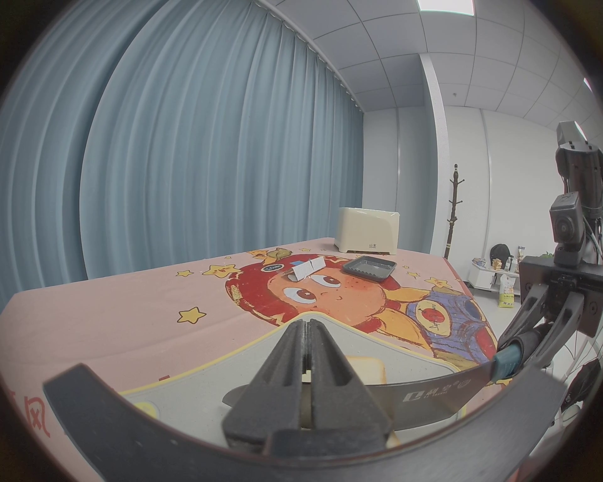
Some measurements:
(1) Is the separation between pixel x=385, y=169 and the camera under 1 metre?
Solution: no
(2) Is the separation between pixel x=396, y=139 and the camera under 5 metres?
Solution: yes
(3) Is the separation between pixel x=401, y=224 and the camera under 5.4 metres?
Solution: yes
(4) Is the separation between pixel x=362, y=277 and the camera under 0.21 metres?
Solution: no
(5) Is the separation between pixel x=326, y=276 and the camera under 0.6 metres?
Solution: yes
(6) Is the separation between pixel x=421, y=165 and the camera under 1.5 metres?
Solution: no
